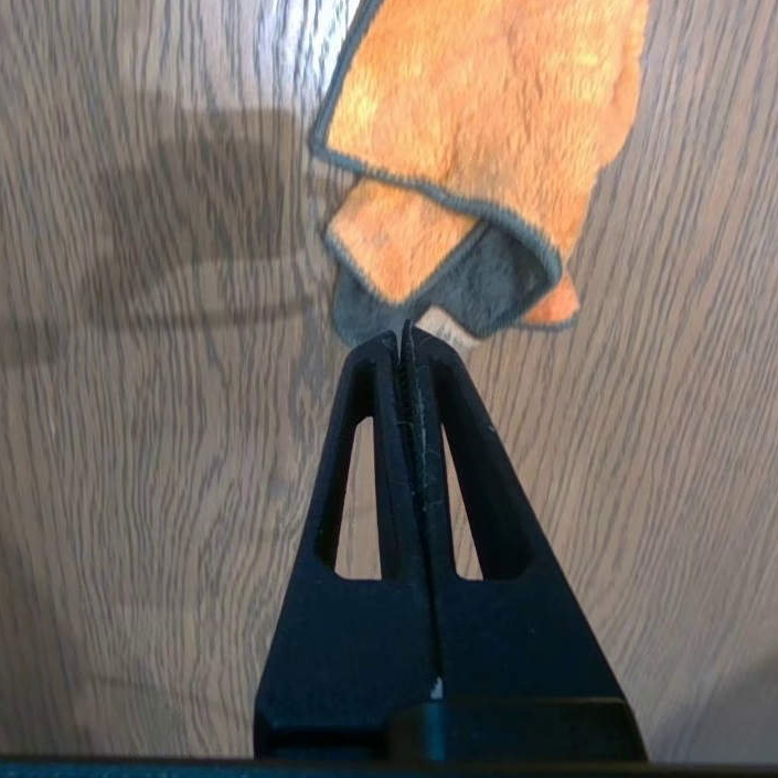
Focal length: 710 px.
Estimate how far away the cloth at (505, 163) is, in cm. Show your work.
Physical size ≈ 10.0 cm
Opposite edges: (330, 163), (607, 163)
Apparent size = 607 − 330 = 277 px
Distance = focal length × physical size / apparent size = 710 × 10.0 / 277 = 25.6 cm
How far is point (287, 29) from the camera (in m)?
0.26
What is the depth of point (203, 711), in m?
0.42
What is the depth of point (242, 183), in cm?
27.9
